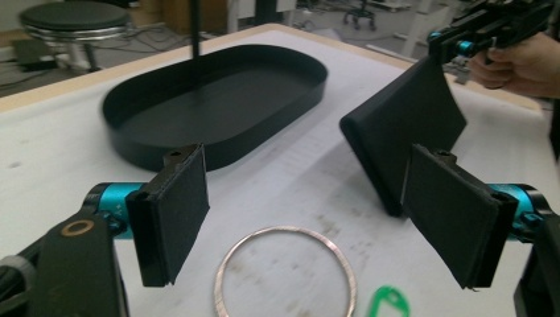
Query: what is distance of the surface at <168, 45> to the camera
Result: It's 2170 mm away.
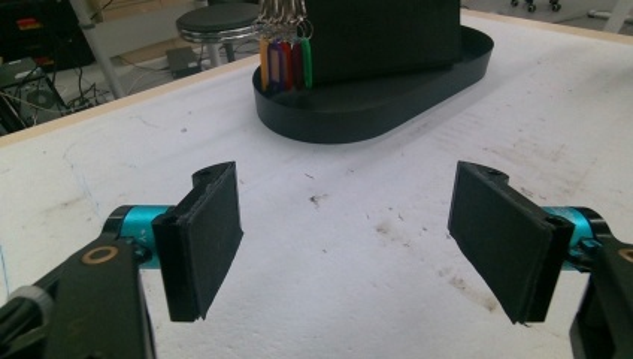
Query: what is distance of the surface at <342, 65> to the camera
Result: It's 351 mm away.
